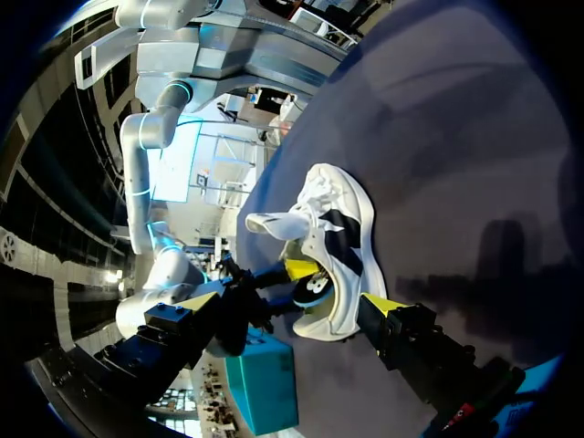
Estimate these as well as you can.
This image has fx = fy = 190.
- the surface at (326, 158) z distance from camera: 392 mm
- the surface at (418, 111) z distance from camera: 193 mm
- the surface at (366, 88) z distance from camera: 281 mm
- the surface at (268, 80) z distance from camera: 687 mm
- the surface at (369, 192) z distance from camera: 281 mm
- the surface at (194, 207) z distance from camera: 5201 mm
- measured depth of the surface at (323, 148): 404 mm
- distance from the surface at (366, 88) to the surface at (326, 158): 177 mm
